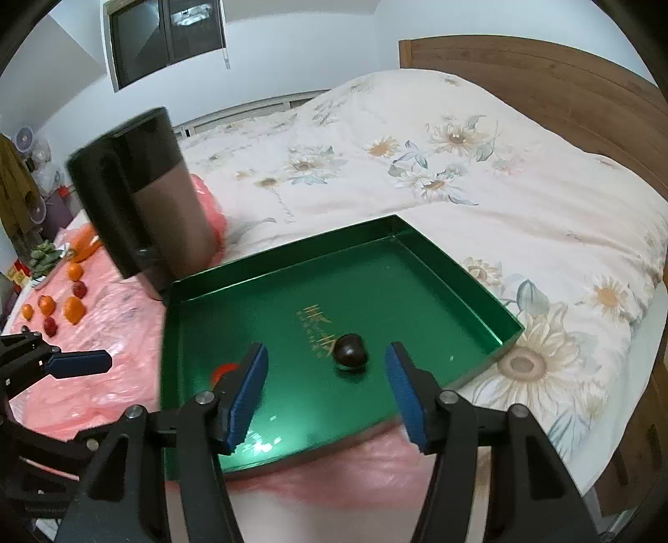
the spot at <205, 400> camera depth: 71 mm.
the spot at <322, 337> → the spot at <205, 400> length: 163 mm.
the spot at <194, 217> depth estimate: 296 mm.
depth at the spot at <195, 285>: 274 mm.
distance the spot at <195, 285> to the spot at <274, 180>: 307 mm.
